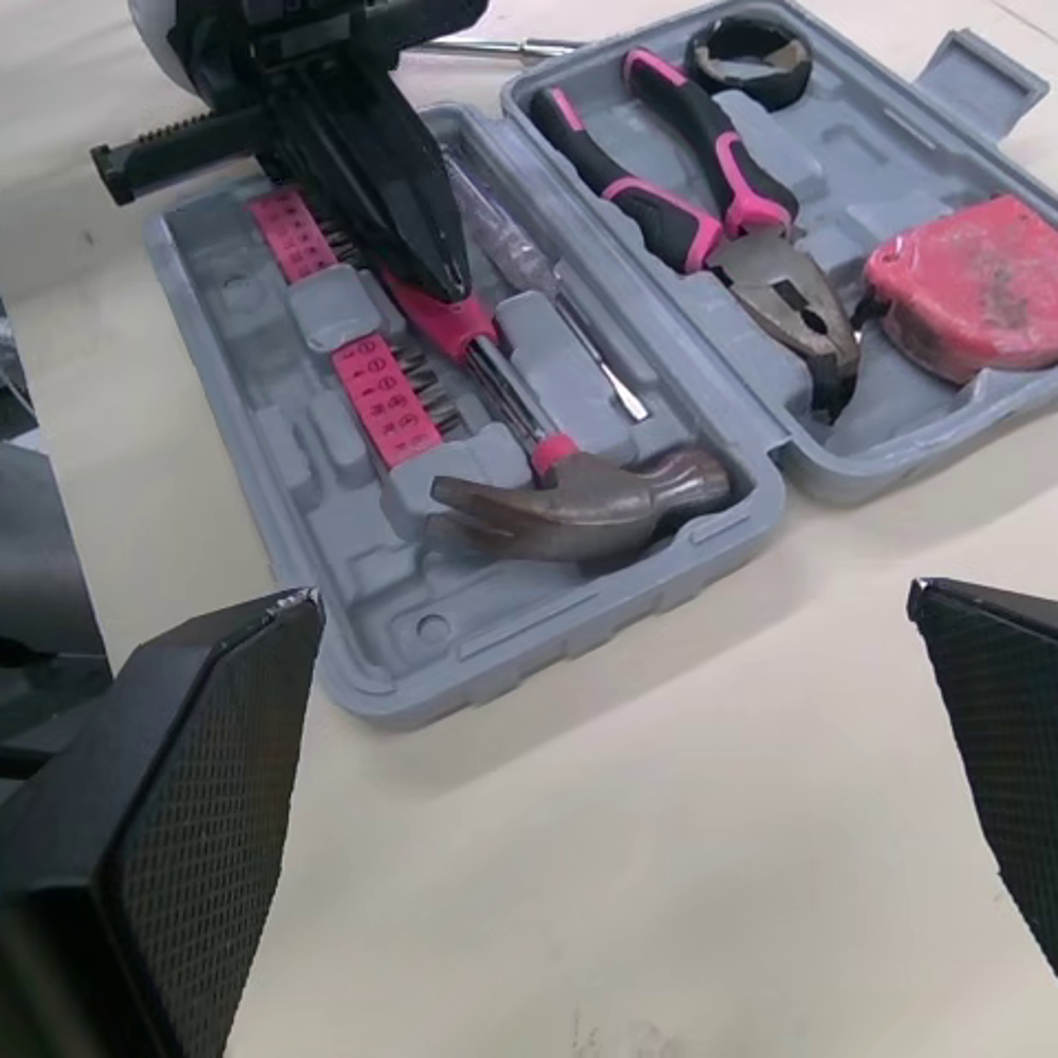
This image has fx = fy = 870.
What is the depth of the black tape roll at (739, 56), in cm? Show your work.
Physical size ≈ 4.5 cm
Edge pixels: (691, 43), (810, 77)
Size in the image = √((810 − 691)² + (77 − 43)²) = 124 px
Distance from the camera = focal length × physical size ÷ size in the image = 870 × 4.5 ÷ 124 = 31.6 cm
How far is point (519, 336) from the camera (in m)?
0.250
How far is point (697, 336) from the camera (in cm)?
24.8
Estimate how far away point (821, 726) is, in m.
0.204
